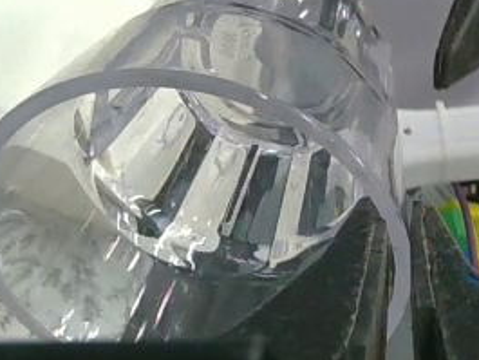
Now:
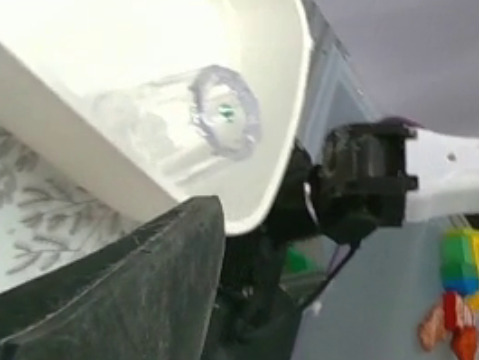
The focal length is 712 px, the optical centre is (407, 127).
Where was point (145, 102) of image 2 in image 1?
hidden
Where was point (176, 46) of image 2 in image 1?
hidden
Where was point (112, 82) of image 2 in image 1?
hidden
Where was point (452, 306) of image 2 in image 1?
hidden
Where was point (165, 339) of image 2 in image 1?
on the gripper
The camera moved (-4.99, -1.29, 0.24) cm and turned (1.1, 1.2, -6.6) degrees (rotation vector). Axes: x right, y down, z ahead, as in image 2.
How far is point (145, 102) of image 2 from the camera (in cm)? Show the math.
Same point in image 1: hidden, so can't triangulate
Depth by eye ≈ 45.8 cm
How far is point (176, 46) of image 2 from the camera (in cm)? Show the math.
Same point in image 1: hidden, so can't triangulate
Depth by eye ≈ 58.5 cm
